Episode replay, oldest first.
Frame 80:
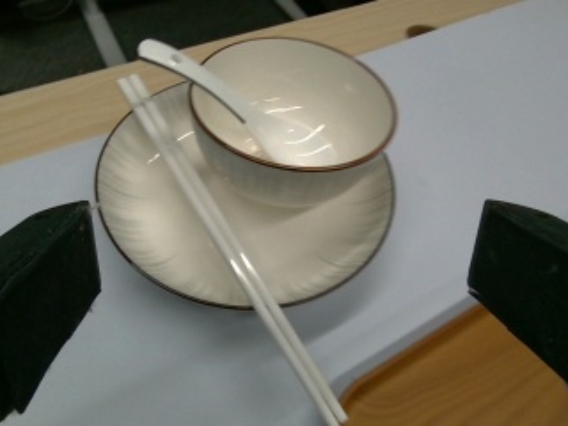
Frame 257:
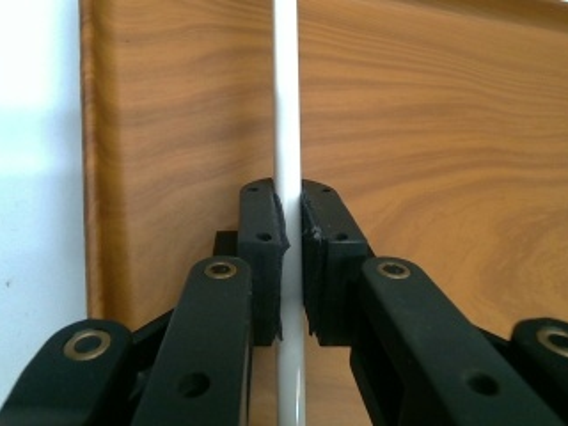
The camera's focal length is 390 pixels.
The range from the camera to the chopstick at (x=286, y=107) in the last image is 10cm.
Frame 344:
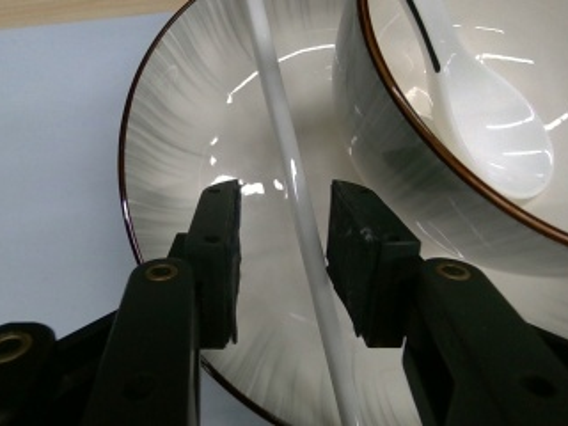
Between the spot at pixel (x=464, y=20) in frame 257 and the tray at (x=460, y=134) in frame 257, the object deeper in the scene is the spot at pixel (x=464, y=20) in frame 257.
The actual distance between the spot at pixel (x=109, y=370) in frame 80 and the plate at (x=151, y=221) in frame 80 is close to 9cm.
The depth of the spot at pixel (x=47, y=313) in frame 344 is 12cm.
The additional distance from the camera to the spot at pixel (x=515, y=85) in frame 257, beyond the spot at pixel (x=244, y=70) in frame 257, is 5cm.
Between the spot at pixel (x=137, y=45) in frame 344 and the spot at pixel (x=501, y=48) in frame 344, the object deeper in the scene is the spot at pixel (x=137, y=45) in frame 344.
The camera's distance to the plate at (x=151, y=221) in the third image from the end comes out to 23cm.
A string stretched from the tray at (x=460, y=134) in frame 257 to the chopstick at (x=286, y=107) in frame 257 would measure 9cm.
